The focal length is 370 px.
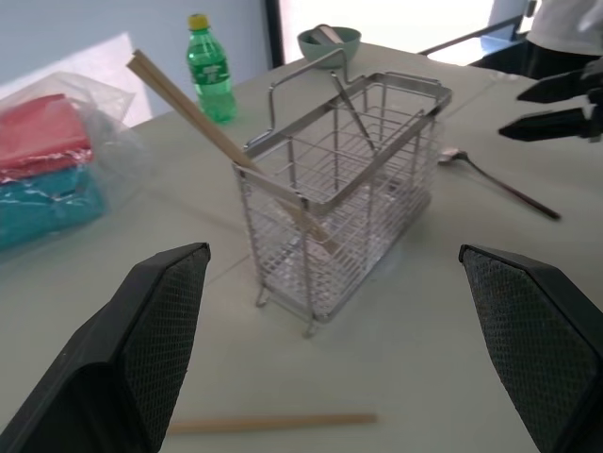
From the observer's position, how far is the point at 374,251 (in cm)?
33.4

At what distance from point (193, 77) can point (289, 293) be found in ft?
1.36

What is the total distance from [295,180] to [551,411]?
0.900ft

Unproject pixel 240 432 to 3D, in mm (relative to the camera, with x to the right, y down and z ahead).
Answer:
(-43, 140, 253)

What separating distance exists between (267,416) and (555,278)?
237 millimetres

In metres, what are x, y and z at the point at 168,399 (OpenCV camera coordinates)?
(-0.026, 0.033, 0.072)

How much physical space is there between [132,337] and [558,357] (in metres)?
0.07

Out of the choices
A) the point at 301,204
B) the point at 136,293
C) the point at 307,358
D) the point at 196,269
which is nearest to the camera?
the point at 136,293

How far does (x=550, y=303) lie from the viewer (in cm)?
6.6

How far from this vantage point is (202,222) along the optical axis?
0.43 m

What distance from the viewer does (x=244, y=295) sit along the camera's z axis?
1.138 ft

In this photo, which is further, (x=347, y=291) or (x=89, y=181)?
(x=89, y=181)

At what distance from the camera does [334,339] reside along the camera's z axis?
1.004 ft

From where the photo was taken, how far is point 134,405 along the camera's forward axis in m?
0.06

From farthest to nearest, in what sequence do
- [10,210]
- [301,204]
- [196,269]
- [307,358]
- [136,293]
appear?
[10,210]
[307,358]
[301,204]
[196,269]
[136,293]

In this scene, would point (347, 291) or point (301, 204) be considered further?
point (347, 291)

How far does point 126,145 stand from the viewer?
0.50 metres

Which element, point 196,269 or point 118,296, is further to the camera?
point 196,269

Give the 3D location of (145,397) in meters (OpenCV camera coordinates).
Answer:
(-0.027, 0.029, 0.064)

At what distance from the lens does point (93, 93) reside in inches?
20.72

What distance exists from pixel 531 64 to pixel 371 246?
89.2 centimetres

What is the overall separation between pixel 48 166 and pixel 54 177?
0.043ft

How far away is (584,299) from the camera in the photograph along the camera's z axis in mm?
67
